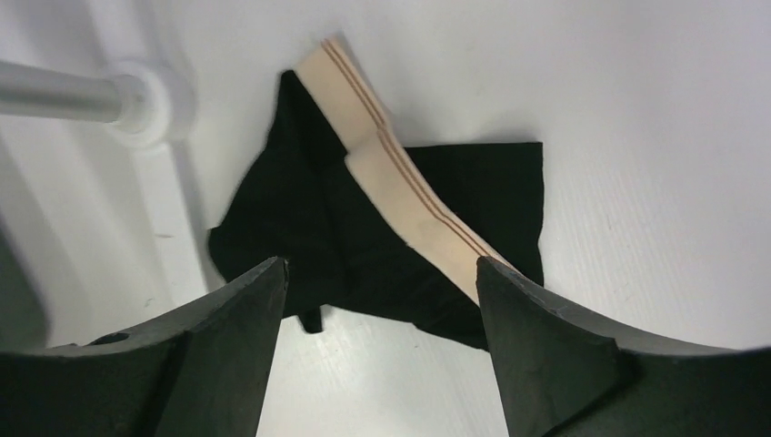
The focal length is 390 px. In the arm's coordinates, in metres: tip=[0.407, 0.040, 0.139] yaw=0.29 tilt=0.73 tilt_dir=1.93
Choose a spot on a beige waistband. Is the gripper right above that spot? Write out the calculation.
Beige waistband: at (421, 220)
Going straight down, the gripper lands at: (392, 221)
Offset right in the image ≈ 0.018 m
Offset up in the image ≈ 0.000 m
Image right, in the arm's axes = (cos(yaw), sin(yaw)) = (cos(0.29), sin(0.29)) = (0.958, 0.286)
Image up, in the arm's axes = (-sin(yaw), cos(yaw)) = (-0.286, 0.958)
Move = offset right × image right + offset up × image up = 0.018 × (0.958, 0.286) + 0.000 × (-0.286, 0.958) = (0.017, 0.005) m
Goal = tip + move = (0.407, 0.040) + (0.017, 0.005) = (0.424, 0.045) m
Distance to move = √(0.017² + 0.005²) = 0.018 m
Lined up (within 0.02 m)? 0.018 < 0.02, so yes
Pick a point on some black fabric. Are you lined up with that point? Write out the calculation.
Black fabric: at (304, 218)
Going straight down, the gripper lands at: (392, 221)
Offset right in the image ≈ -0.058 m
Offset up in the image ≈ 0.002 m
Image right, in the arm's axes = (cos(yaw), sin(yaw)) = (cos(0.29), sin(0.29)) = (0.958, 0.286)
Image up, in the arm's axes = (-sin(yaw), cos(yaw)) = (-0.286, 0.958)
Move = offset right × image right + offset up × image up = -0.058 × (0.958, 0.286) + 0.002 × (-0.286, 0.958) = (-0.056, -0.015) m
Goal = tip + move = (0.407, 0.040) + (-0.056, -0.015) = (0.351, 0.025) m
Distance to move = √((-0.056)² + (-0.015)²) = 0.058 m
Lined up (within 0.02 m)? 0.058 ≥ 0.02, so no
